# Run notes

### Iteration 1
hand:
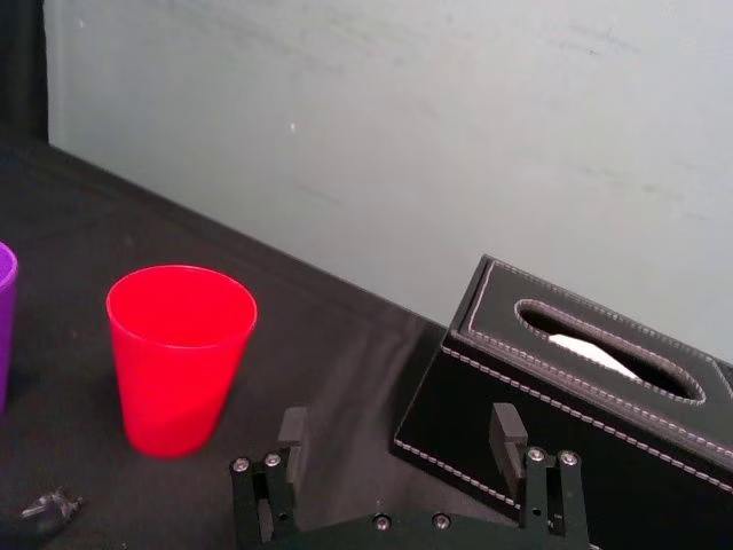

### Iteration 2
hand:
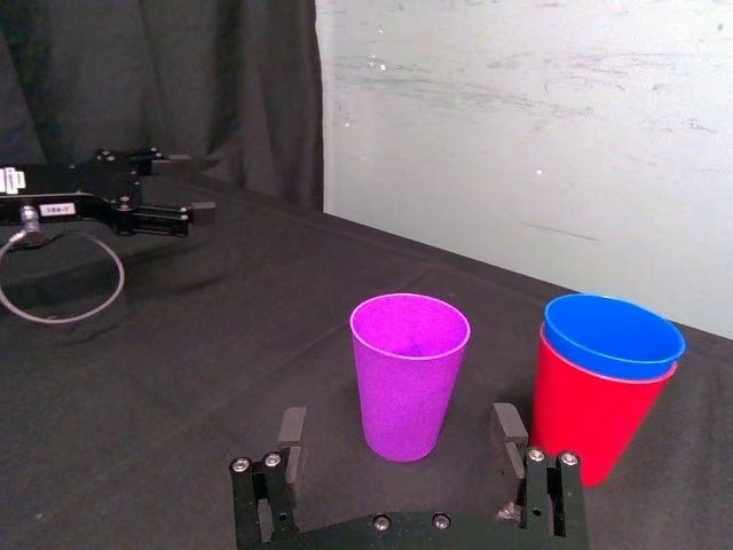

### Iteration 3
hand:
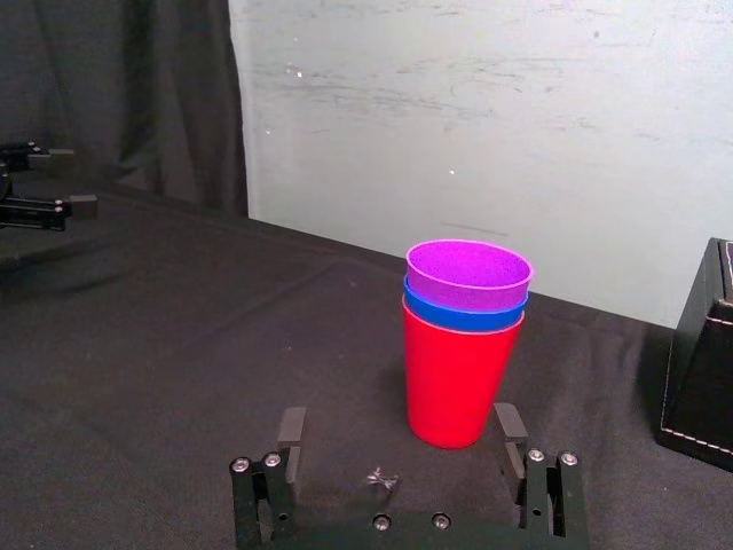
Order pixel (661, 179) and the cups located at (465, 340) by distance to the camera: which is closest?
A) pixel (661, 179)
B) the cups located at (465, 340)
B) the cups located at (465, 340)
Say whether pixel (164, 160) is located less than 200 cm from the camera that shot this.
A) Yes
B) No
A) Yes
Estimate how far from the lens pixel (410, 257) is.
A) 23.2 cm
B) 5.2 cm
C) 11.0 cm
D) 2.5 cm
A) 23.2 cm
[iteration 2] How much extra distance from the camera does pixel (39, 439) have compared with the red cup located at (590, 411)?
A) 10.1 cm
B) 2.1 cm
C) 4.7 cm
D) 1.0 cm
C) 4.7 cm
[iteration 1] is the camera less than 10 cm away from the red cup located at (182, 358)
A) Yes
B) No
B) No
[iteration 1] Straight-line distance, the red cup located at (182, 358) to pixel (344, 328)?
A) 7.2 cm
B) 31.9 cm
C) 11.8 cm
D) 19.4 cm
D) 19.4 cm
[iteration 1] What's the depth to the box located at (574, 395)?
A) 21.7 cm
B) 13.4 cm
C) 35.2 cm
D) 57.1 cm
A) 21.7 cm
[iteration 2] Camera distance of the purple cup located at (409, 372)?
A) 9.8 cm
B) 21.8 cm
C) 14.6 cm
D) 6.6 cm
B) 21.8 cm
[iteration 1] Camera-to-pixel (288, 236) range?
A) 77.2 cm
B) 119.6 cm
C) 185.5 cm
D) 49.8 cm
A) 77.2 cm
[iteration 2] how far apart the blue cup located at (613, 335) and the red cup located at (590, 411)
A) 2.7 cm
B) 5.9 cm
B) 5.9 cm
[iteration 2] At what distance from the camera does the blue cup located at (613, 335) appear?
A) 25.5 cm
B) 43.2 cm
A) 25.5 cm
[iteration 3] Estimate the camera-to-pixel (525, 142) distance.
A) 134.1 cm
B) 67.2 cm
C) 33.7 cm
B) 67.2 cm
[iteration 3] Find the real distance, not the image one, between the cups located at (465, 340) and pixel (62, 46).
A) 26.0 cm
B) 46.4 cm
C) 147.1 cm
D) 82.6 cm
D) 82.6 cm
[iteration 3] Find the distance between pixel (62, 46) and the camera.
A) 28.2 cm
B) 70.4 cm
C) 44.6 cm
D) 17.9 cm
B) 70.4 cm
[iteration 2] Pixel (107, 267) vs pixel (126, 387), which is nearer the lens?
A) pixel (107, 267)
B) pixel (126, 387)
B) pixel (126, 387)
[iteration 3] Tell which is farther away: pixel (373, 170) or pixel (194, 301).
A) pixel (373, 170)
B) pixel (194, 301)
A) pixel (373, 170)
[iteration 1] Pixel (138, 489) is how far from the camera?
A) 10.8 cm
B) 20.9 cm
B) 20.9 cm
